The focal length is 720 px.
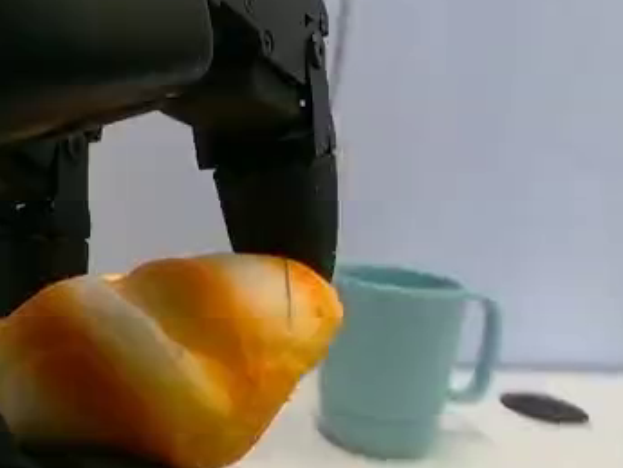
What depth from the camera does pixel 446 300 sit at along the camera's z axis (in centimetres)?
37.1

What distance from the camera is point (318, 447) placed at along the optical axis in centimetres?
37.6

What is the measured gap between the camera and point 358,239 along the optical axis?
52.1 centimetres

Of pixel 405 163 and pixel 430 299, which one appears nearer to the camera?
pixel 430 299

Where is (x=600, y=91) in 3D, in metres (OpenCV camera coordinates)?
(0.215, -0.107, 0.567)

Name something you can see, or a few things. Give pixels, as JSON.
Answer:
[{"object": "golden-orange twisted bread roll", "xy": [161, 356]}]

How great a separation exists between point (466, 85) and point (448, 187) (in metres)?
0.073

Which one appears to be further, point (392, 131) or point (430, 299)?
point (392, 131)

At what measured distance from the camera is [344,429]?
0.378 metres

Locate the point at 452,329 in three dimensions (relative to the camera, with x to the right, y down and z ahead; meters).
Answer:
(0.072, 0.050, 0.381)

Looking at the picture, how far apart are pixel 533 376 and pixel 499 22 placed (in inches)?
10.46

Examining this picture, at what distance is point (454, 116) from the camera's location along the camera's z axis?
0.528 meters

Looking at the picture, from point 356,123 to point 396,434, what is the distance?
0.222m

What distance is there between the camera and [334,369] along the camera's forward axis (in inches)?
14.89

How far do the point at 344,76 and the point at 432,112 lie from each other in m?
0.072

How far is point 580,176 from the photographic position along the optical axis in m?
0.576

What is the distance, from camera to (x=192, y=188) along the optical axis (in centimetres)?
47.0
